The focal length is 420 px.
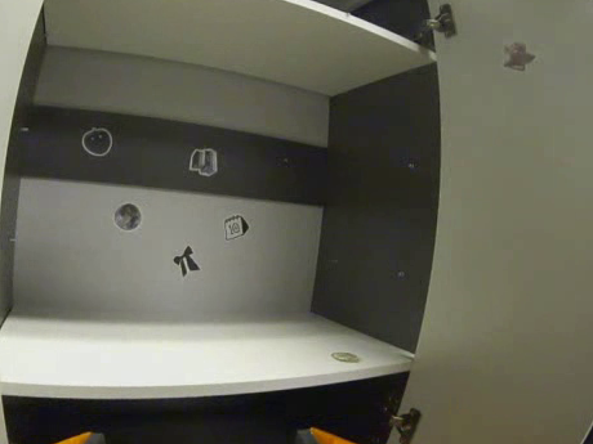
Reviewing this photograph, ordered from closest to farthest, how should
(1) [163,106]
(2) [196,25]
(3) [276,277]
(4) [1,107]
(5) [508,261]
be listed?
(4) [1,107]
(5) [508,261]
(2) [196,25]
(1) [163,106]
(3) [276,277]

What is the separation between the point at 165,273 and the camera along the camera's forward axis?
57.6cm

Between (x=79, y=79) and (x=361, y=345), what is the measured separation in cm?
58.2

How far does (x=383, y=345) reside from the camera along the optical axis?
1.740 ft

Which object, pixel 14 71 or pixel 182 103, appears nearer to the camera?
pixel 14 71

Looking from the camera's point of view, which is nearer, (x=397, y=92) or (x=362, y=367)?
(x=362, y=367)

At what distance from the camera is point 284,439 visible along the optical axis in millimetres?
545

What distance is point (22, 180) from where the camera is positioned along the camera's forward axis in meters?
0.475

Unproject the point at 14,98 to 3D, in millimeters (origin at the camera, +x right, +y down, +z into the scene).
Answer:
(-205, -113, 245)

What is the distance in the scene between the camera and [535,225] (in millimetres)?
371

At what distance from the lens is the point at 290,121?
2.221ft

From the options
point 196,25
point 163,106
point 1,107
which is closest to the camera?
point 1,107

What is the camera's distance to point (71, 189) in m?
0.508

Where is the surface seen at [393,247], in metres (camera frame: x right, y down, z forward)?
(0.136, 0.038, 0.561)

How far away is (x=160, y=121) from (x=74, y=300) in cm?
32.6

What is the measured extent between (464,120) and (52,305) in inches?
24.33

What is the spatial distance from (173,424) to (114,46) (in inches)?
25.70

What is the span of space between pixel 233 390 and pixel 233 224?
1.085ft

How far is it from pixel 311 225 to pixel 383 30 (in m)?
0.377

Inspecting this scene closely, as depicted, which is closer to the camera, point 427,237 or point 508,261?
point 508,261

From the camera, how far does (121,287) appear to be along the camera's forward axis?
546 mm

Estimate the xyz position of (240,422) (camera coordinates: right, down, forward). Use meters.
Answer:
(-0.075, 0.362, 0.580)

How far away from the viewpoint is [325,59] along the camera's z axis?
0.563m
